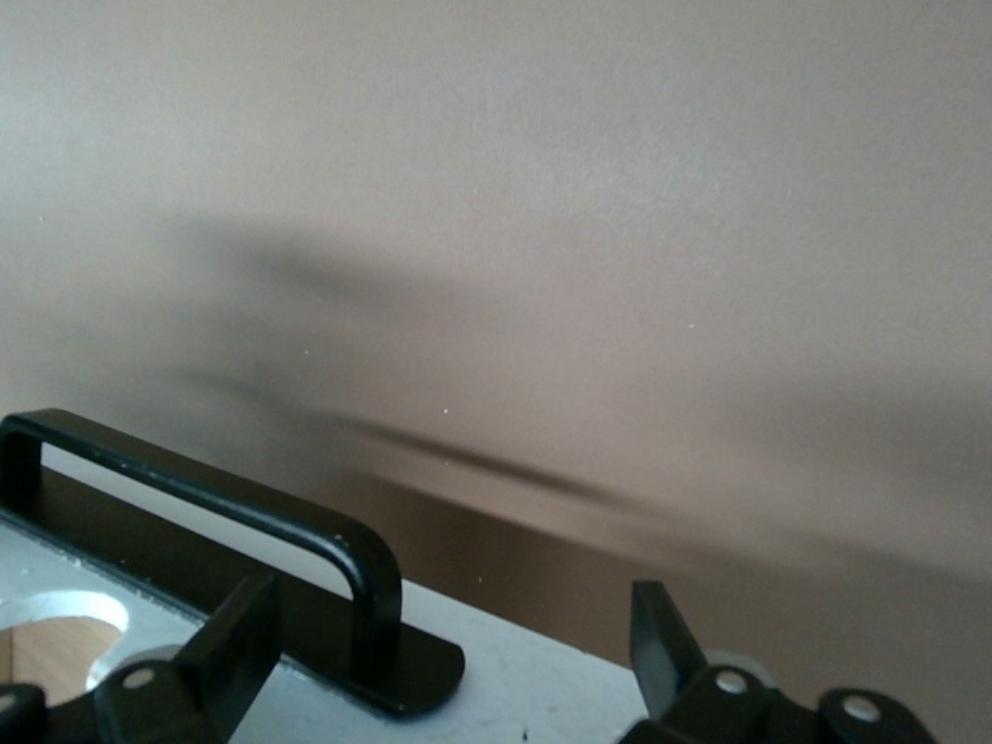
Vertical offset of the handle w.r.t. gripper axis, tool frame. I need it in cm. Number only. Count down as positive.
=> -1.9
Looking at the image, does the handle sit to the right of the end effector?
=> No.
